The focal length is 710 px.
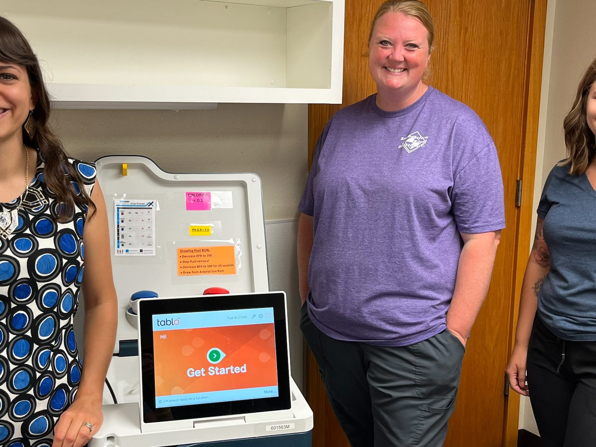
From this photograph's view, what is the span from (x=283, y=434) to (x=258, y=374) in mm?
134

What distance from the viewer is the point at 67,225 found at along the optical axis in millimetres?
1338

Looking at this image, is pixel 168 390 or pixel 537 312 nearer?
pixel 168 390

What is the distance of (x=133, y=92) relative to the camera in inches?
61.1

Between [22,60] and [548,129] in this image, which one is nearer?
[22,60]

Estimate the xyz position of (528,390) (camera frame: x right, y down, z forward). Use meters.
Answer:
(0.60, 0.43, 1.83)

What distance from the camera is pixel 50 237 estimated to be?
1318 mm

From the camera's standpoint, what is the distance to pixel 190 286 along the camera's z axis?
184 centimetres

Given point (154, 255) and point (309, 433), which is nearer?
point (309, 433)

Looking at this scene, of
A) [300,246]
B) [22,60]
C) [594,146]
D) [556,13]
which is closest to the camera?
[22,60]

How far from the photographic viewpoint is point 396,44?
1675 mm

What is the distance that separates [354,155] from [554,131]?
116 cm

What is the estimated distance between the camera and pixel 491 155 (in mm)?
1728

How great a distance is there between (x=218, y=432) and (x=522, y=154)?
1659 mm

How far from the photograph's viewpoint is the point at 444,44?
7.70 ft

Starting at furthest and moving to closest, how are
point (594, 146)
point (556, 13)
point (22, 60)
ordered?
point (556, 13), point (594, 146), point (22, 60)

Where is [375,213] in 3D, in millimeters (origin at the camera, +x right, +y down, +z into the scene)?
(187, -23, 1703)

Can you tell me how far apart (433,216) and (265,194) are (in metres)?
0.60

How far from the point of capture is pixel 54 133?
1490 millimetres

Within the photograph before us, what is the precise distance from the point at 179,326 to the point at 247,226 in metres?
0.48

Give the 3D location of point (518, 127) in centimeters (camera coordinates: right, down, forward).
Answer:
(80, -35, 258)

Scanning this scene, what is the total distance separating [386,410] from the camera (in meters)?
1.74

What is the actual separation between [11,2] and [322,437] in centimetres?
154
